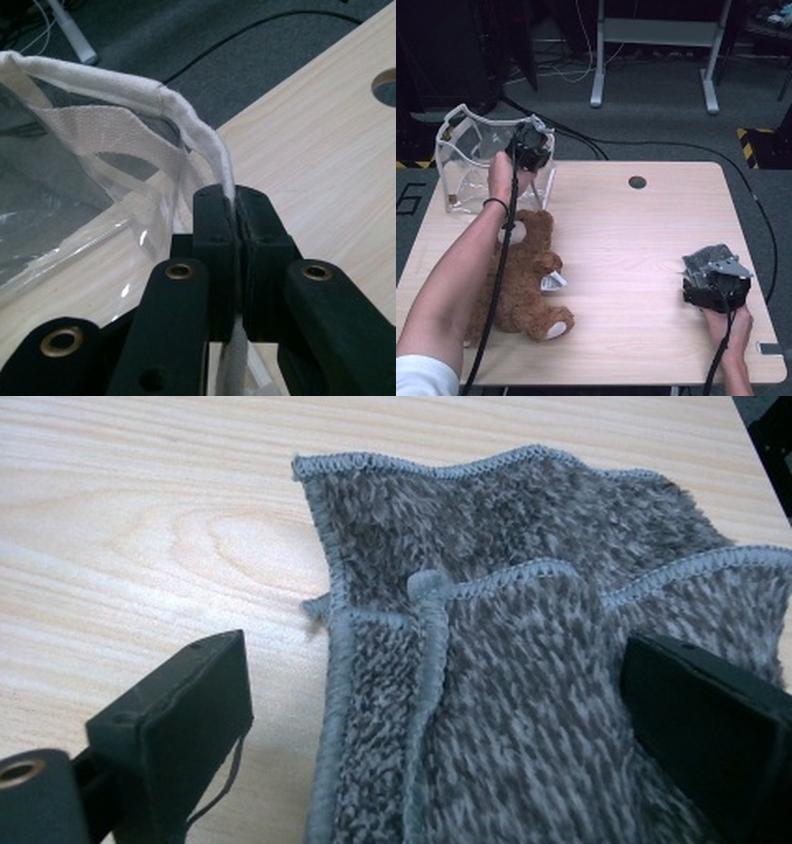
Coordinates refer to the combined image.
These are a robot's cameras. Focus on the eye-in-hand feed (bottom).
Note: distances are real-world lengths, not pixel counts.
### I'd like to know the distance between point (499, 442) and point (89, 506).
163 mm

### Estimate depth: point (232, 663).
79 mm

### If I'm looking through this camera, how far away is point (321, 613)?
123 mm

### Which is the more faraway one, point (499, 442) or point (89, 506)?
Point (499, 442)

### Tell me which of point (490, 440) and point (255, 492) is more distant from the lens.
Point (490, 440)

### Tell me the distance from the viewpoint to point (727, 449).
184 mm

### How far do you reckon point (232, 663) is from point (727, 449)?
228 mm

